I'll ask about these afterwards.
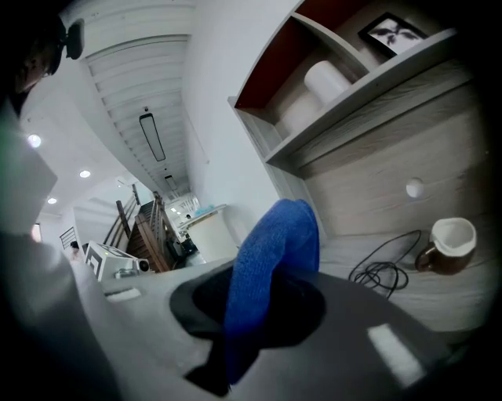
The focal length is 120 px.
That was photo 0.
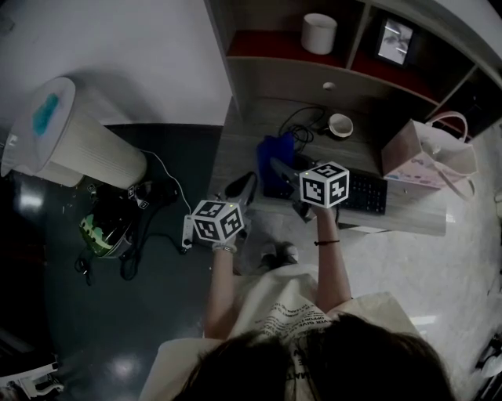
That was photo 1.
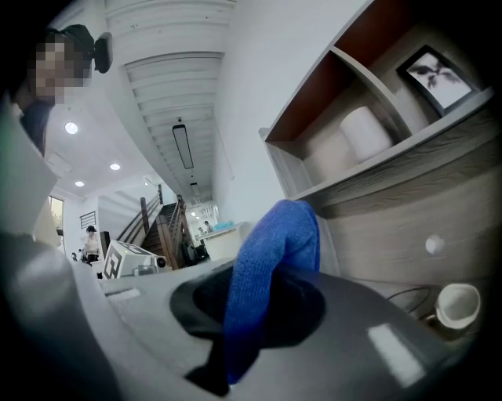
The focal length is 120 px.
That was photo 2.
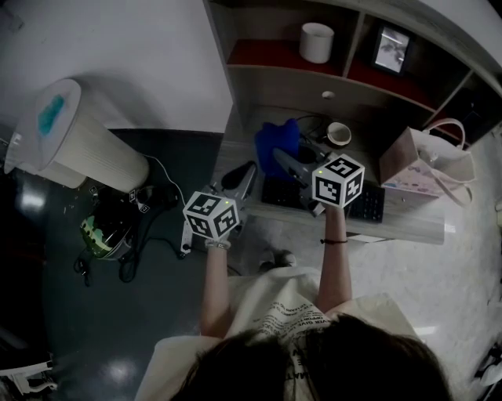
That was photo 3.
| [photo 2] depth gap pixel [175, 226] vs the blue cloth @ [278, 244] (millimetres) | 2624 |
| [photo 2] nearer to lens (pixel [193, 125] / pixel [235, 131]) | pixel [235, 131] |
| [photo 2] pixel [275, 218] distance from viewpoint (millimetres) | 91 |
